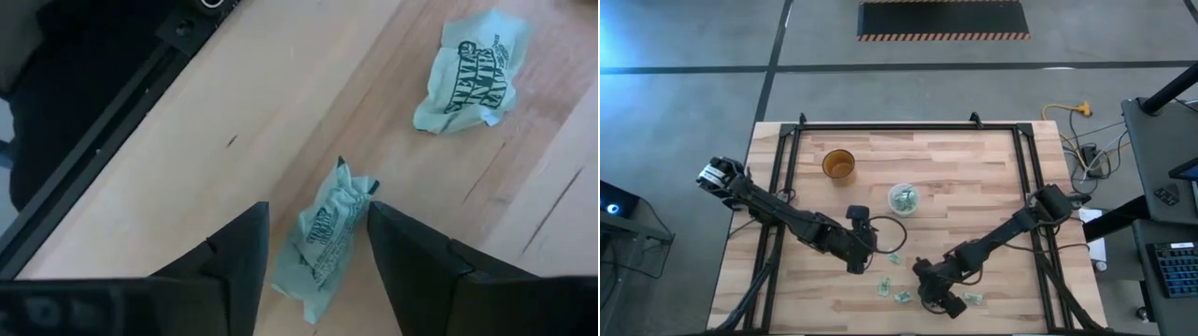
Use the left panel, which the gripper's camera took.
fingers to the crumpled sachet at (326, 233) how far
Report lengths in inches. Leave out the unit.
0.5
